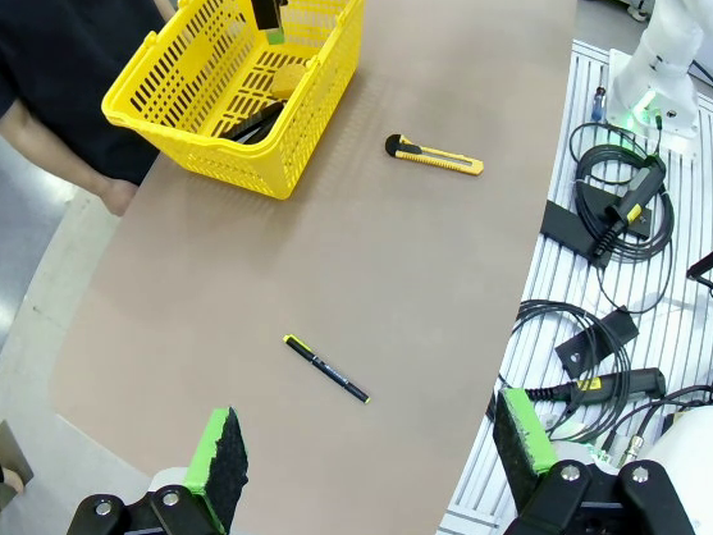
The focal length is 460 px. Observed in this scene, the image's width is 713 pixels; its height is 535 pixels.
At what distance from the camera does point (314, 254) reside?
0.622m

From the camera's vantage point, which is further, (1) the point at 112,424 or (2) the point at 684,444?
(1) the point at 112,424

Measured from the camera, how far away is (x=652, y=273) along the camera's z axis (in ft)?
2.360

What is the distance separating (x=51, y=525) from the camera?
1.294 meters

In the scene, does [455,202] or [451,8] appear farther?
[451,8]

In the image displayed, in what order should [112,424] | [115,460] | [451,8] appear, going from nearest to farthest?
[112,424]
[451,8]
[115,460]

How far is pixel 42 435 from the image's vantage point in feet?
4.634

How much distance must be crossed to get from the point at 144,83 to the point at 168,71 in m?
0.047

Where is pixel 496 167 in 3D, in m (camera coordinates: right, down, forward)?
(0.204, -0.146, 0.646)

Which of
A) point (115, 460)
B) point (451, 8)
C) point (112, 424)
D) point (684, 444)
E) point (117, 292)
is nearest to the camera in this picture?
point (684, 444)

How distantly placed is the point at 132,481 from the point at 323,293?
125.1 centimetres

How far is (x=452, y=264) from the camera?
23.78 inches

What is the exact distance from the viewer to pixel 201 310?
0.608 meters

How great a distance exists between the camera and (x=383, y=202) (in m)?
0.639

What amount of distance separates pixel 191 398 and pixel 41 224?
1696 millimetres

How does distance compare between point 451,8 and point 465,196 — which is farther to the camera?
point 451,8

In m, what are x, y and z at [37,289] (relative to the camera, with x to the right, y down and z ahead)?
(-1.329, 0.096, 1.617)

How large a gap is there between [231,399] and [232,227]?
0.242 m

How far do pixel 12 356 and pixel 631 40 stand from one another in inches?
126.41

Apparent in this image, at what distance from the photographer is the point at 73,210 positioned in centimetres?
172.4

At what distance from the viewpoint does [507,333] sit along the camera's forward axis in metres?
0.569

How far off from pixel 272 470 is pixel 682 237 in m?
0.819

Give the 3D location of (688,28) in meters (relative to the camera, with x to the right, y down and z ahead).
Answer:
(0.588, -0.415, 0.584)
